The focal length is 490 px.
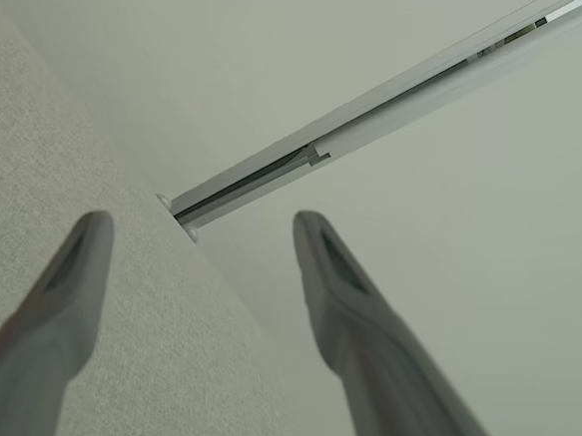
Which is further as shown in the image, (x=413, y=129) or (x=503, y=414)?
(x=503, y=414)

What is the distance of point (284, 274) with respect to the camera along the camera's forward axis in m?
0.898

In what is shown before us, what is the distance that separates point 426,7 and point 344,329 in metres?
0.680

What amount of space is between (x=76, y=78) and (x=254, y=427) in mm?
520

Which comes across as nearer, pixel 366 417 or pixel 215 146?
pixel 366 417

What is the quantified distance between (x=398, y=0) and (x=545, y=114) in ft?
0.978

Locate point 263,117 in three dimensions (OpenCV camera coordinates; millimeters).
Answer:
(-42, -149, 723)

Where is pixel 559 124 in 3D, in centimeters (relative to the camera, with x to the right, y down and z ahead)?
(40.3, -14.3, 79.5)

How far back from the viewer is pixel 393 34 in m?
0.682

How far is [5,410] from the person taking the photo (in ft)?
0.199

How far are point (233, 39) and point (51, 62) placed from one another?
0.256 meters

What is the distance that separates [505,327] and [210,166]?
66.8cm

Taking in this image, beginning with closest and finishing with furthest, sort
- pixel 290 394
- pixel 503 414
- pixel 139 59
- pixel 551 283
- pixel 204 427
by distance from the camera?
pixel 204 427
pixel 290 394
pixel 139 59
pixel 551 283
pixel 503 414

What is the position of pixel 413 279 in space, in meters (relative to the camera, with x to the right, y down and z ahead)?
(0.218, 0.112, 0.936)

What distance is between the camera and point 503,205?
866mm

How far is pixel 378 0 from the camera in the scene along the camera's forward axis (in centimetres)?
65.4

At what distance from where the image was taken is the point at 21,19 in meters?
0.595

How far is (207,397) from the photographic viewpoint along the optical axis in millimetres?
350

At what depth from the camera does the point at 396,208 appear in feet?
2.777

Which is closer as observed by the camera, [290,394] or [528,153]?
[290,394]

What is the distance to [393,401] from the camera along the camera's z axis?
0.229ft

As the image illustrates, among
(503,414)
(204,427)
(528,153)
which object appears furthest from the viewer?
(503,414)

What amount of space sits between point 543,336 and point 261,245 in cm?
60.6
